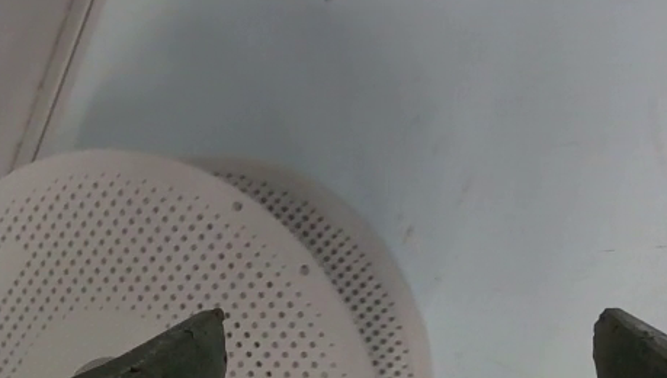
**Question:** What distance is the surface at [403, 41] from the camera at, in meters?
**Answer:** It's roughly 0.25 meters from the lens.

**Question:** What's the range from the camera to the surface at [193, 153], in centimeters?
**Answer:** The camera is 29 centimeters from the surface at [193, 153].

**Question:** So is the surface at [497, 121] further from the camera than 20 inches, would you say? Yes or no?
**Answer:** no

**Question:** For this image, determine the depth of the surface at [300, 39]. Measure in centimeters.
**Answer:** Around 27 centimeters.

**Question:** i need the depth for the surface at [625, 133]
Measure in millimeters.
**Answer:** Approximately 221 millimeters.

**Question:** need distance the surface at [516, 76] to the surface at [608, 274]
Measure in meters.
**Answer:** 0.08 meters

